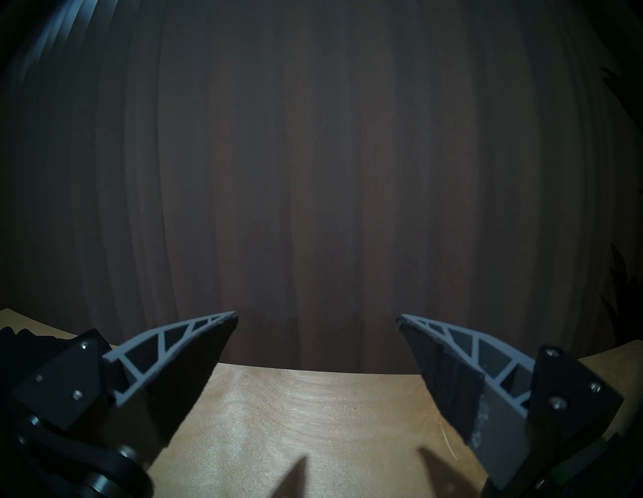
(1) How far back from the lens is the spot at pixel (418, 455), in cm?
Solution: Somewhere near 14.8 cm.
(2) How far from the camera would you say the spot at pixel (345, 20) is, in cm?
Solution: Around 62.7 cm.
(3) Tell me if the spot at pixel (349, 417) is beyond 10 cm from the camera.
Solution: yes
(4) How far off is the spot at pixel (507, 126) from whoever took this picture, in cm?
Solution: About 60.2 cm.
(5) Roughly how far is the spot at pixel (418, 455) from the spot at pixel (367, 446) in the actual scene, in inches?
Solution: The distance is about 1.5 in.
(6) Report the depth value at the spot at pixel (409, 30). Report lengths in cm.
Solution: 59.7 cm or so.
